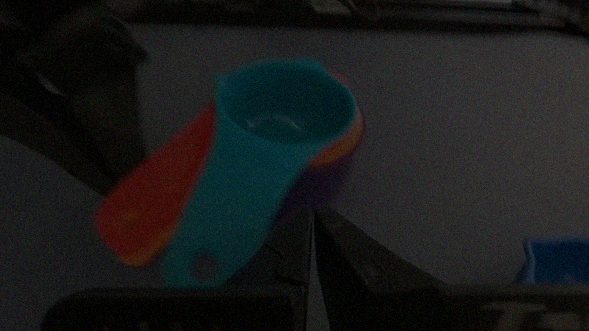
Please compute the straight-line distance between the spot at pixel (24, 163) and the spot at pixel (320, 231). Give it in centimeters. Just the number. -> 21.9
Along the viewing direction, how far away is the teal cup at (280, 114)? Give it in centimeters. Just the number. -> 19.0
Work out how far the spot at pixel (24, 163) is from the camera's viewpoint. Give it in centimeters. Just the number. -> 20.7
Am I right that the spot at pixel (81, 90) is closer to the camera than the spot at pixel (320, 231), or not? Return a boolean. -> false
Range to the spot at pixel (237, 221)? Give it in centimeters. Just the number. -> 12.5
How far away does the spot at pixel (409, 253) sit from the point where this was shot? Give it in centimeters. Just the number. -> 19.0
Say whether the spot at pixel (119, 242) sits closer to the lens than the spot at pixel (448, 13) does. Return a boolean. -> true
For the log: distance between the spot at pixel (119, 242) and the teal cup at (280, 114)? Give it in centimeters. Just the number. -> 10.7
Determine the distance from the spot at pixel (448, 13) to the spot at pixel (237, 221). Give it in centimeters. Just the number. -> 41.5
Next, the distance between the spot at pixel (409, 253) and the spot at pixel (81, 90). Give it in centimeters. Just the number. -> 18.5
